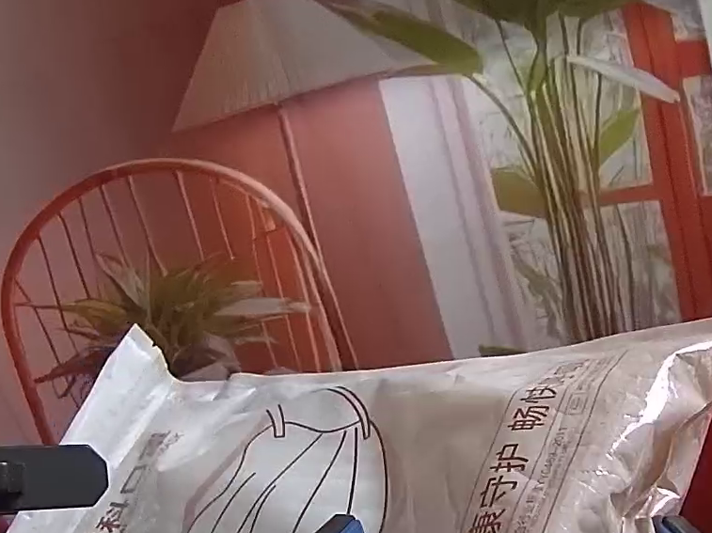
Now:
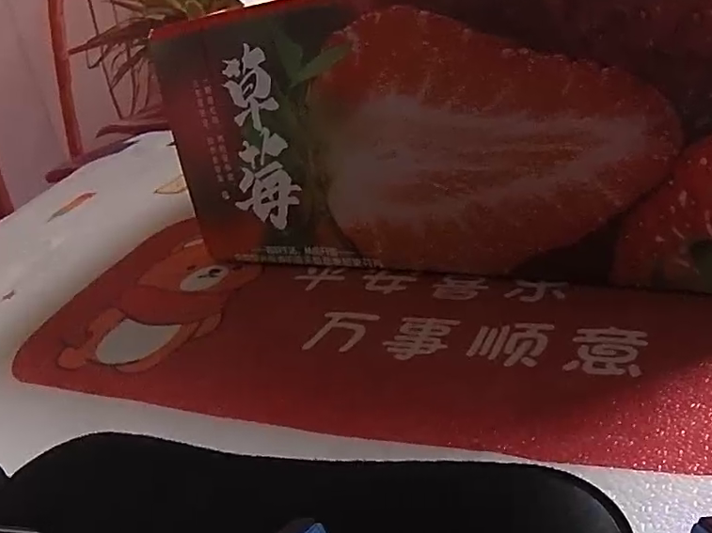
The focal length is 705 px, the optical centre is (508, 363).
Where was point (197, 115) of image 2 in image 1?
out of view
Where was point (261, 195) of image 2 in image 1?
out of view
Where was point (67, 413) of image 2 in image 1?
out of view
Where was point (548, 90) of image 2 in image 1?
out of view
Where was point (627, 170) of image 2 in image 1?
out of view
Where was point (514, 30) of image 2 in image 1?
out of view
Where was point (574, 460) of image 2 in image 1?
out of view
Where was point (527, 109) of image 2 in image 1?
out of view
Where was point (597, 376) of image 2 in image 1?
out of view
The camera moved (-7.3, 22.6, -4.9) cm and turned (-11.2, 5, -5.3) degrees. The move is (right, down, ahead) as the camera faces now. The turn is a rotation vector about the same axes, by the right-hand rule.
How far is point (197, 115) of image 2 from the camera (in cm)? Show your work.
Match in image 1: out of view, so can't triangulate
Depth: about 30.1 cm
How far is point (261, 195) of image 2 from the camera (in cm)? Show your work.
Match in image 1: out of view, so can't triangulate
Depth: about 31.6 cm
